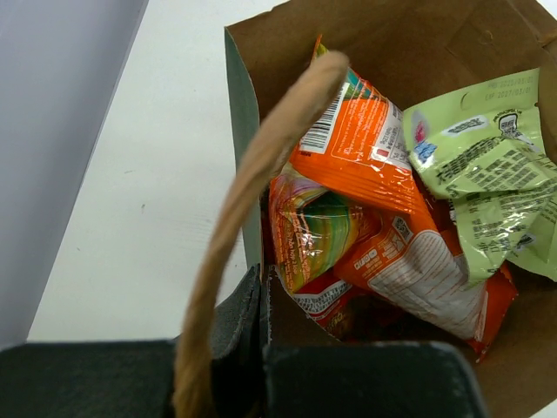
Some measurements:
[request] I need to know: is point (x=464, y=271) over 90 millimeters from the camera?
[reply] yep
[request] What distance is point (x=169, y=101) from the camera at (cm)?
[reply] 42.7 centimeters
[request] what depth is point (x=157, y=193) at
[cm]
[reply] 39.8 centimeters
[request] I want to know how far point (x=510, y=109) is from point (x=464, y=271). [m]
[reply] 0.089 meters
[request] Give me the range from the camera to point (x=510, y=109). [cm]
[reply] 17.1 centimeters
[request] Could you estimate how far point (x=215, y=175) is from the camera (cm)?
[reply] 40.4 centimeters
